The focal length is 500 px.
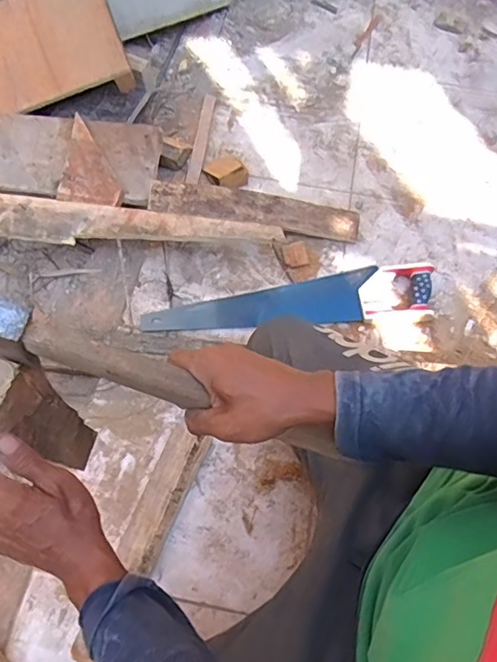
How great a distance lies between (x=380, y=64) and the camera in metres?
1.268

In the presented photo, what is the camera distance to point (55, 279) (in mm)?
1008

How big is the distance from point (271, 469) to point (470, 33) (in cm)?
126.7

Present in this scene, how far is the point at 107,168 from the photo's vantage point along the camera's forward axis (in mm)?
967

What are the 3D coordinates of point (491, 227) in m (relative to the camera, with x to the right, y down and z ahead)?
(0.509, -0.217, 1.051)

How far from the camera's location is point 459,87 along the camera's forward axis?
125.1 centimetres

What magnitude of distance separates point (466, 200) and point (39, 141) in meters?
0.887

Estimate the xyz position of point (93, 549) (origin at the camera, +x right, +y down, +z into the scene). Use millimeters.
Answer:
(-121, 171, 392)

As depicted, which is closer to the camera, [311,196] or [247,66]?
[311,196]

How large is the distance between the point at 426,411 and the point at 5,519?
0.327 meters

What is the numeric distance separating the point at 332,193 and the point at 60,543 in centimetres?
87.2

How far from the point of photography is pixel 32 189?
988 millimetres

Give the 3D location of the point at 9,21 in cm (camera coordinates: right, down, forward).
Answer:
(-53.6, -69.2, 112.6)

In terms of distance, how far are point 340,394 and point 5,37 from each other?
1.188m

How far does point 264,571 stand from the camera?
2.412ft

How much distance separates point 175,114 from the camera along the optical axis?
1153mm

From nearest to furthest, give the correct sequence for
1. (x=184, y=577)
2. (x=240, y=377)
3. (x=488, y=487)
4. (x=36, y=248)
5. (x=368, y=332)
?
(x=240, y=377) → (x=488, y=487) → (x=184, y=577) → (x=368, y=332) → (x=36, y=248)

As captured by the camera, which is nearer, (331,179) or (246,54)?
(331,179)

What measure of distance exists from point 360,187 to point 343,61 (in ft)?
1.380

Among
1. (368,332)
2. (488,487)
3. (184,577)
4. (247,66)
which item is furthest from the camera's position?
(247,66)

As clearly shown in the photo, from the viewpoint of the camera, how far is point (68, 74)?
104.0 cm

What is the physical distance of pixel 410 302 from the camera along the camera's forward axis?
0.920 meters

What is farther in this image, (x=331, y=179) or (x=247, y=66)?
(x=247, y=66)
